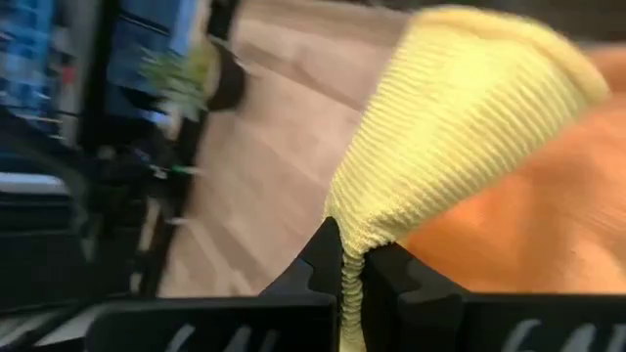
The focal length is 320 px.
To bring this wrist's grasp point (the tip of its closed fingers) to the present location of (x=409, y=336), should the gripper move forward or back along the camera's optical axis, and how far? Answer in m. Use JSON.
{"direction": "back", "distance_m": 0.056}

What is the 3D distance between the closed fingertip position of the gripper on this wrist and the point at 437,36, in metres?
0.074

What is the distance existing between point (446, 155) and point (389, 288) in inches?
2.03

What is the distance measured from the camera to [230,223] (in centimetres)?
47.2

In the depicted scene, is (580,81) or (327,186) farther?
(327,186)

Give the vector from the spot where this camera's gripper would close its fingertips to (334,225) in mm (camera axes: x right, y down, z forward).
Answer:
(-6, -4, -11)

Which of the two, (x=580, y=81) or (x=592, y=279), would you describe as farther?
(x=592, y=279)

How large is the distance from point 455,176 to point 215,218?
1.523 ft

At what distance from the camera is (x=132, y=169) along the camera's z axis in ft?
1.747

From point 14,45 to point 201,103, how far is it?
10.191 ft

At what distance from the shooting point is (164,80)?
1.391ft

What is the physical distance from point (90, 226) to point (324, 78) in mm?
864

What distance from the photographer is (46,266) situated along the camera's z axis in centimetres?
237.9

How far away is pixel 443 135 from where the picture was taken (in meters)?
0.098

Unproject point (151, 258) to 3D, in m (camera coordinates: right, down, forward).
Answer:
(-0.335, 0.162, 0.624)

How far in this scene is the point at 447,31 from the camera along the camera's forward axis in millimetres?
108

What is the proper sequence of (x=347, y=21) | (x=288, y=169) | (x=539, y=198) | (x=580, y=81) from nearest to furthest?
(x=580, y=81), (x=539, y=198), (x=347, y=21), (x=288, y=169)

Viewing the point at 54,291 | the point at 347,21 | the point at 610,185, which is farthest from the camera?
the point at 54,291

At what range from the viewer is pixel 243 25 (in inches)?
19.09

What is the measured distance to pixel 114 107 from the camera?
31.85 inches

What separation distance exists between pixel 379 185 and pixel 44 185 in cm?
369.2

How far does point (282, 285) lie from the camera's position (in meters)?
0.062

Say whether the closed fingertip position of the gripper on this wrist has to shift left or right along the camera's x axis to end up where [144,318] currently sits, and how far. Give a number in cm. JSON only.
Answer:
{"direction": "left", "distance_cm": 3.0}

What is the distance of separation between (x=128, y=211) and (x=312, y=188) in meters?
0.384

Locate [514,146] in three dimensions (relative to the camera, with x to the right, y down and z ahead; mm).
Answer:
(59, -9, 95)

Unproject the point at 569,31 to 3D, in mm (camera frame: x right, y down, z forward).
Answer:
(151, -88, 190)

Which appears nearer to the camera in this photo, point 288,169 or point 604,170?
point 604,170
